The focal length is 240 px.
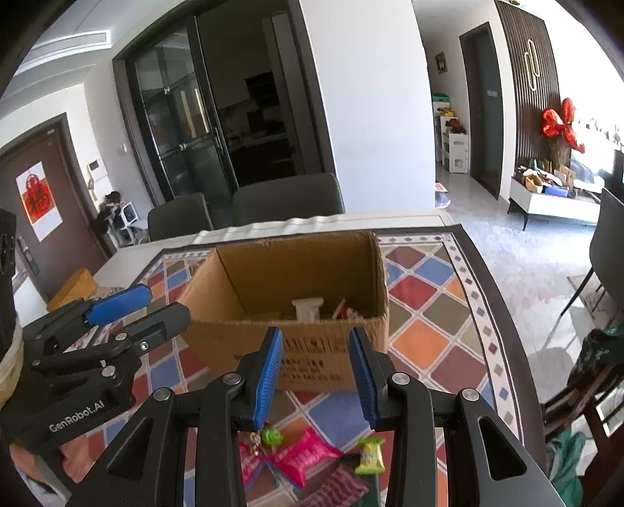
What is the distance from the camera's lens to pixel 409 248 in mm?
497

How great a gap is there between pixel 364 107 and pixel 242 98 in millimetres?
2671

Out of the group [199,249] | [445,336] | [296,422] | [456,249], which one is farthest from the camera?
[199,249]

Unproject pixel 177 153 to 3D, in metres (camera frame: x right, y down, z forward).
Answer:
(-1.076, -0.898, 1.494)

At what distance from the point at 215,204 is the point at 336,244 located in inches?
68.08

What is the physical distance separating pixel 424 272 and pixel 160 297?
619 mm

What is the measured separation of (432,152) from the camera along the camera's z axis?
1.135 m

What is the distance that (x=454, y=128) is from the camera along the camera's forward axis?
2.537 metres

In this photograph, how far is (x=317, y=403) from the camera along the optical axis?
10.85 inches

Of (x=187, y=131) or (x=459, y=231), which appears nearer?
(x=459, y=231)

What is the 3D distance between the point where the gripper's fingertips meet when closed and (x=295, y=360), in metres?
0.116

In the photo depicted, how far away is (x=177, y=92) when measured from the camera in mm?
1161

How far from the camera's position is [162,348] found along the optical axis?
388mm

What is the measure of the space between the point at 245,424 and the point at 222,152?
1.720m

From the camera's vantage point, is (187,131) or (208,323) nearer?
(208,323)

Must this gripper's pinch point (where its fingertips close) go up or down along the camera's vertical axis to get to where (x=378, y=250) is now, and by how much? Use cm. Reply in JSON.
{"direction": "up", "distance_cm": 5.6}

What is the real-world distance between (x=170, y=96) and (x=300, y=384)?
1980 mm

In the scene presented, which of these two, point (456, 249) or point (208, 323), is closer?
point (208, 323)

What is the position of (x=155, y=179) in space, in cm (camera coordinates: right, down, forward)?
(-136.1, -75.1, 160.5)

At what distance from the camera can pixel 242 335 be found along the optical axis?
0.213 meters

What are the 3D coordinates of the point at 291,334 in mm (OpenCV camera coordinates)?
(-21, 56, 201)

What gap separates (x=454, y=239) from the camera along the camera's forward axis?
1.607 feet

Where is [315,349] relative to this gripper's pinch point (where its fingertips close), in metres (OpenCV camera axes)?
(-0.001, 0.037, 0.082)

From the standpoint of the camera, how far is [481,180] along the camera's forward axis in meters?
2.504

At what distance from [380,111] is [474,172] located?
2.496 meters

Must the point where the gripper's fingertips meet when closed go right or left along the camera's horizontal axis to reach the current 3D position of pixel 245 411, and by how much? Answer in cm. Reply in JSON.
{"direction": "left", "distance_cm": 2.4}

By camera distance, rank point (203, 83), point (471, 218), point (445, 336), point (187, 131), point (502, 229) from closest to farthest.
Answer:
point (445, 336) → point (203, 83) → point (187, 131) → point (502, 229) → point (471, 218)
